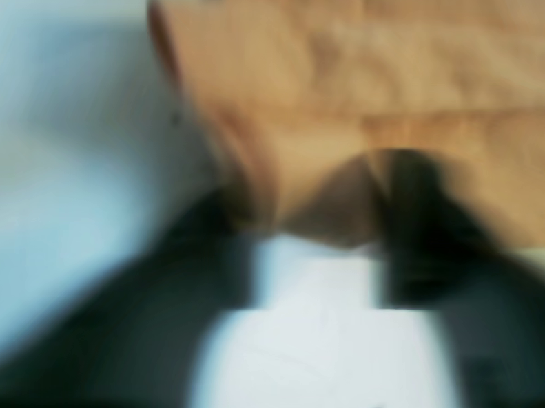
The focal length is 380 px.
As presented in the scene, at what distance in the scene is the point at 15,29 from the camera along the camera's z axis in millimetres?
111

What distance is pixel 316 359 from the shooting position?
0.417 ft

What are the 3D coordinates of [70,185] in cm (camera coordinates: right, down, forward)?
(-5.5, -0.5, 11.4)

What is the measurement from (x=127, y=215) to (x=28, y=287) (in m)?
0.031

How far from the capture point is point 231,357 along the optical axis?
0.122m

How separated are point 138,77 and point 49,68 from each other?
0.072ft

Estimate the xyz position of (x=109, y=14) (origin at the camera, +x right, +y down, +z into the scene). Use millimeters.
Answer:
(-46, -55, 115)

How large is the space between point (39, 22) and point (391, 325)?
0.472 feet

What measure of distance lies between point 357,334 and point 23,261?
10.2cm

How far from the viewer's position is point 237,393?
122 millimetres

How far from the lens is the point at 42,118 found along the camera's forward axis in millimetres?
112

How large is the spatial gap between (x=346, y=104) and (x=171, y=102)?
52 mm

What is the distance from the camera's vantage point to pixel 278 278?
0.125 metres

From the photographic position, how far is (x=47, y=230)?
113 millimetres

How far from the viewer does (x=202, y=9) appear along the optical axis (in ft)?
0.345

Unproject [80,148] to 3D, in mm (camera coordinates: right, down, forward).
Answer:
(-53, -16, 114)

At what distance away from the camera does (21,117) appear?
11.1 centimetres

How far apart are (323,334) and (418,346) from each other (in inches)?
1.54
